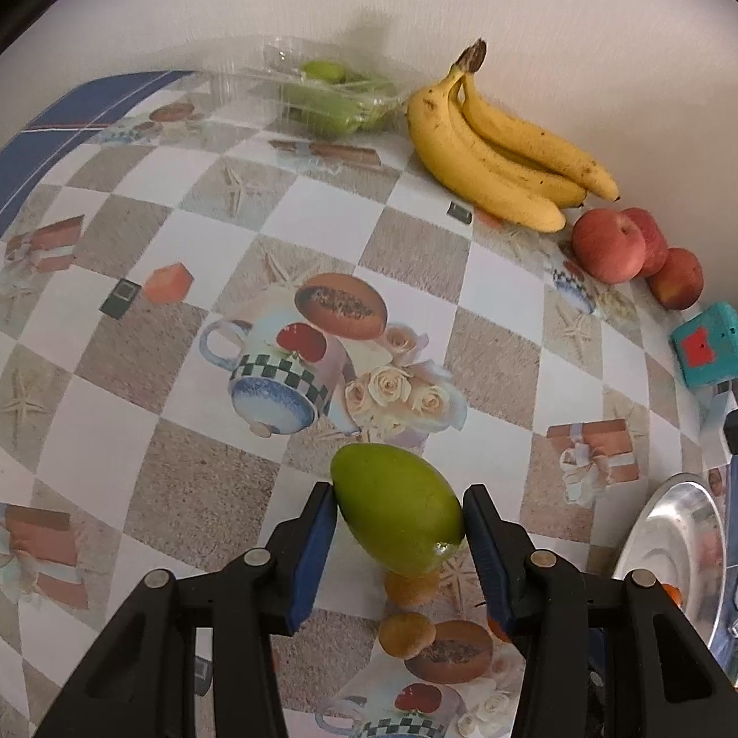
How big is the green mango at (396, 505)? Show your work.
True span ≈ 5.2 cm
Endpoints: (346, 445), (443, 560)
Span in the image = √((443 - 346)² + (560 - 445)²) = 150 px
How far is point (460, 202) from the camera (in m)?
0.249
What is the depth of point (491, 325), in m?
0.214
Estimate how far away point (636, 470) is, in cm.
22.5
